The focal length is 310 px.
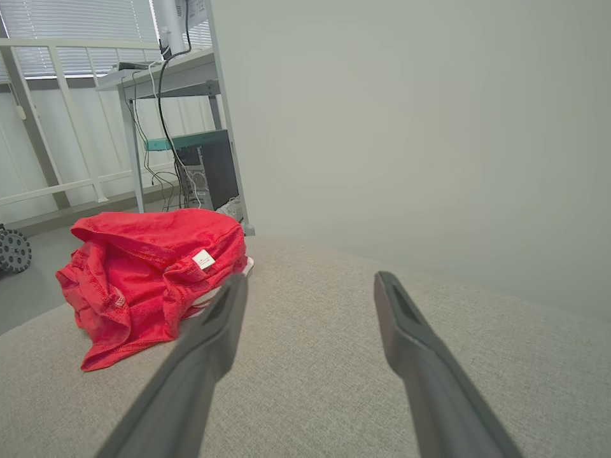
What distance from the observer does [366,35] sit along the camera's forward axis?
60.6cm

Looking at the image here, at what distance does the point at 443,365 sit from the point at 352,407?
0.161 metres

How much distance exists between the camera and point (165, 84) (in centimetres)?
112.8

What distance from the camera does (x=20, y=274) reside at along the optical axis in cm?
141.2

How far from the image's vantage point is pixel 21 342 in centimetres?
33.7

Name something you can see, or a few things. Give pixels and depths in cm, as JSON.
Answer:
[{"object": "garment", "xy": [147, 266], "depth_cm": 33.5}]

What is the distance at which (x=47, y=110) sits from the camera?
6.883 ft

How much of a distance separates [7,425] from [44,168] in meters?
2.601

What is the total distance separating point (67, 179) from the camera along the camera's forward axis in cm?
220.9

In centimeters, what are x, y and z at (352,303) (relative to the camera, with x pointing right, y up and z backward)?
(5.0, -7.9, -32.4)

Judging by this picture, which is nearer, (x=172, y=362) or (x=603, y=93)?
(x=172, y=362)

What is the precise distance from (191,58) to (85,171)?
1803 millimetres

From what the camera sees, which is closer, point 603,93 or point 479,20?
point 603,93

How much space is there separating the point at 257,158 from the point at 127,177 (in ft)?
6.088

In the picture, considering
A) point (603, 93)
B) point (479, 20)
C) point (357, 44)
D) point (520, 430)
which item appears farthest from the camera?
point (357, 44)

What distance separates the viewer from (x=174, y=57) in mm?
1040

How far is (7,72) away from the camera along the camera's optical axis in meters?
2.029

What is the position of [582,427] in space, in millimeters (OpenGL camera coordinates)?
(167, -119, -172)
